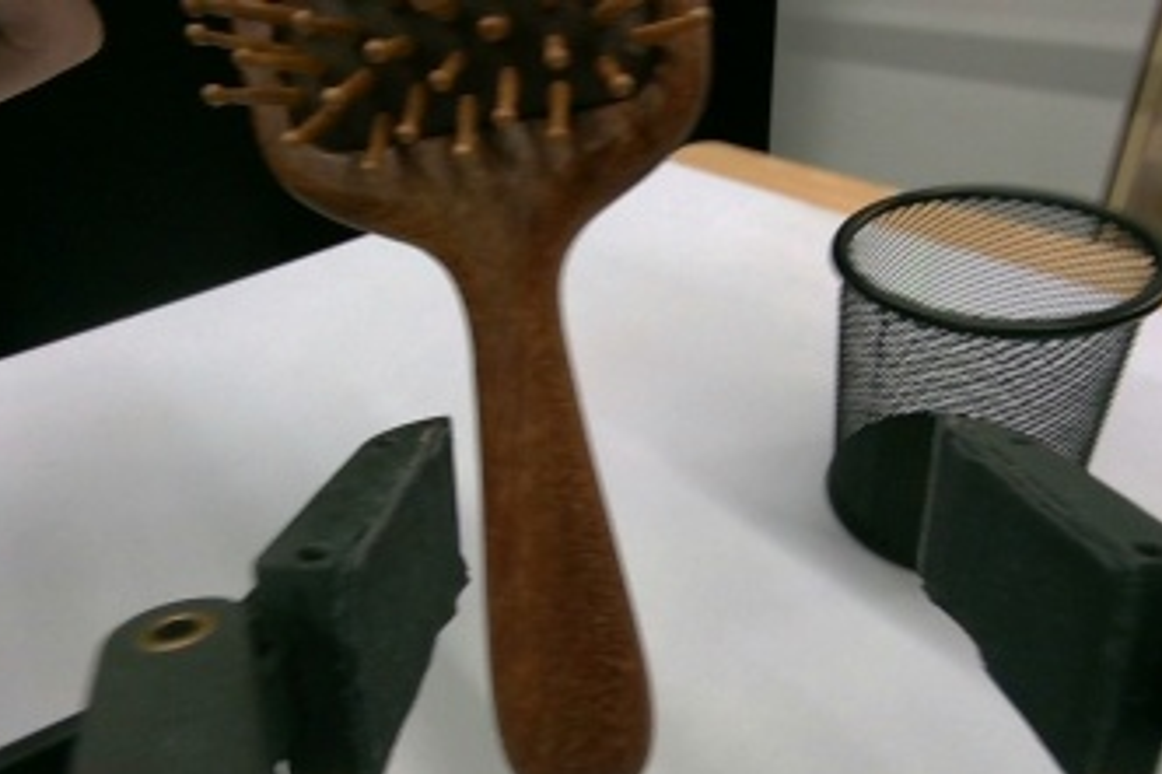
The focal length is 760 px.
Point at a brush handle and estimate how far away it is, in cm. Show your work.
Pixel: (565, 642)
Edges: (487, 532), (606, 519)
Size in the image = sqrt((606 - 487)**2 + (532 - 519)**2) = 120 px
True size ~ 2.1 cm
Depth = focal length * true size / size in the image = 760 * 2.1 / 120 = 13.3 cm
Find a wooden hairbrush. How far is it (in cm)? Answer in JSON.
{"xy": [467, 117], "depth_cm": 12.0}
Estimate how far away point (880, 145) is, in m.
1.586
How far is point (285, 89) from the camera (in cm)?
12.4
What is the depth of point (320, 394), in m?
0.368
